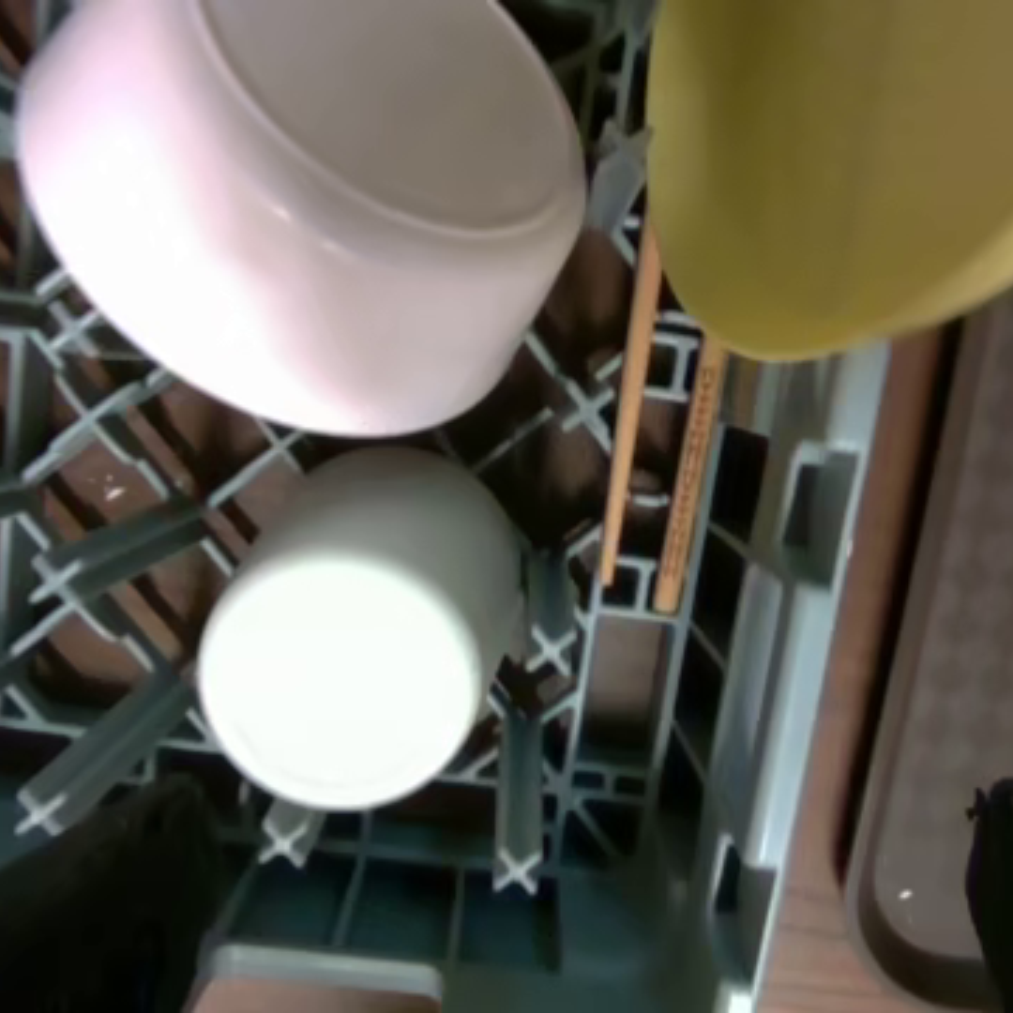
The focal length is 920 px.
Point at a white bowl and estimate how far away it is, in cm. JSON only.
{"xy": [305, 156], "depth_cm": 15.4}
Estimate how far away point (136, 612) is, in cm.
28.8
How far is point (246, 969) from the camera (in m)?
0.235
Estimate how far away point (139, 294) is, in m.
0.166
